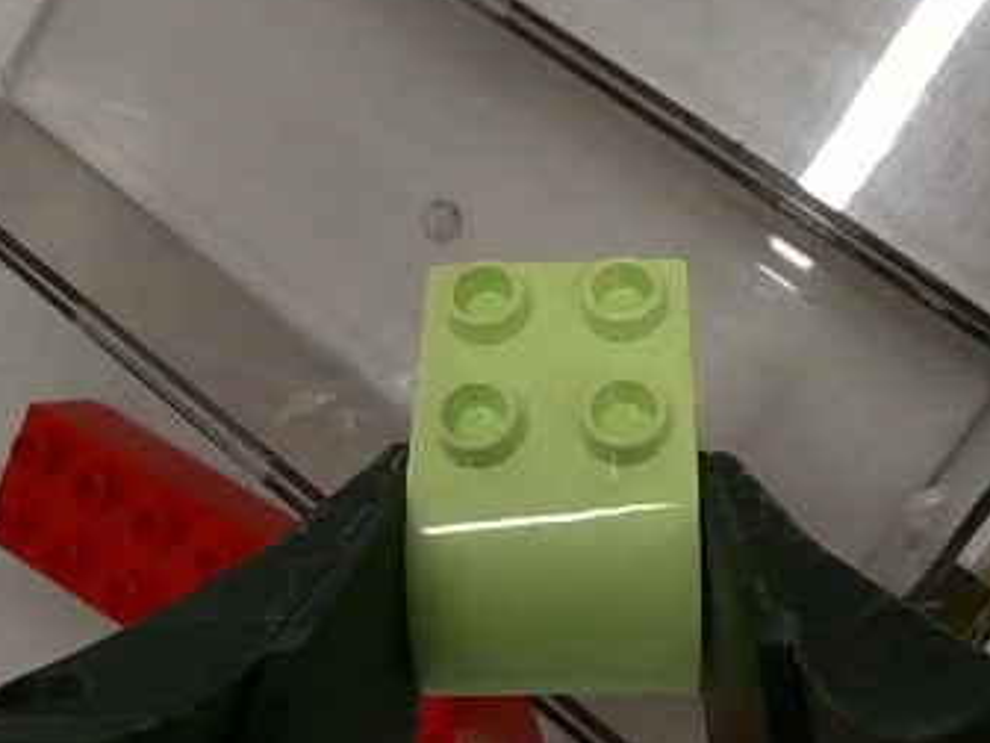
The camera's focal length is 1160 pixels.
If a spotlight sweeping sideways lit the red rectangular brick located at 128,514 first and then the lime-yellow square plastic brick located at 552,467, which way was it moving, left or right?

right

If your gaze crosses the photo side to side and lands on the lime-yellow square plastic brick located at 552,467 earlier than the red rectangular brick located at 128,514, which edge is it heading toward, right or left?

left

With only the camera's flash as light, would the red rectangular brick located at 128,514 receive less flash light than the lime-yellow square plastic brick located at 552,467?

yes

